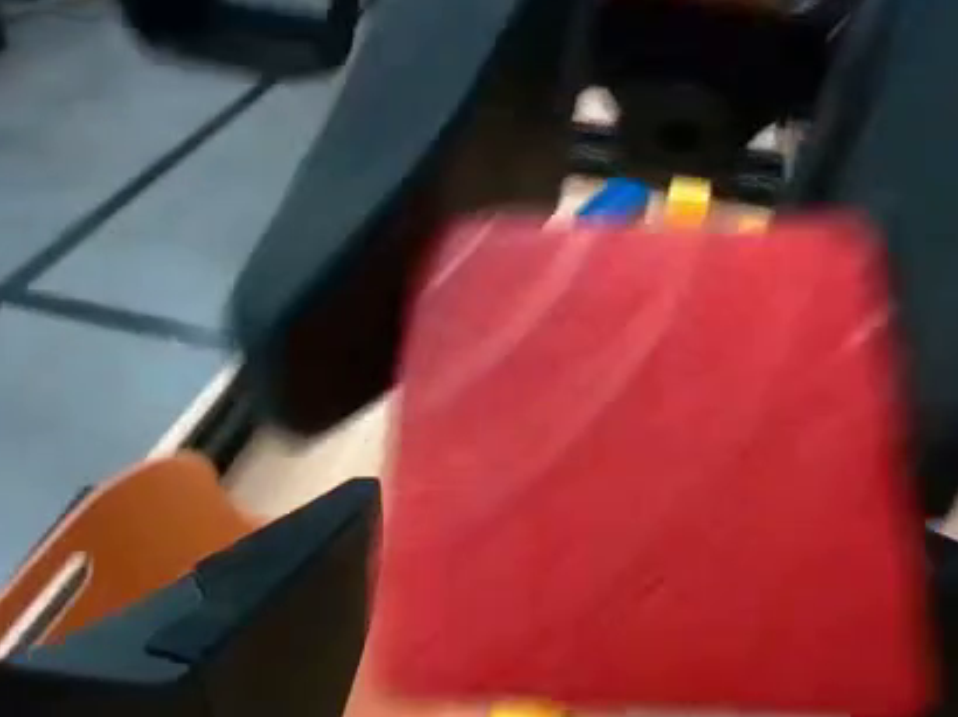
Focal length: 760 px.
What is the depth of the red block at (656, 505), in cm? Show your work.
Physical size: about 3.0 cm
Opposite edges: (646, 705), (671, 227)
Apparent size = sqrt((671 - 646)^2 + (705 - 227)^2) = 479 px
Depth = focal length * physical size / apparent size = 760 * 3.0 / 479 = 4.8 cm
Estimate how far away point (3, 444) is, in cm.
151.5
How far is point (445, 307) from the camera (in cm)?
5.0
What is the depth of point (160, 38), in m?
0.123
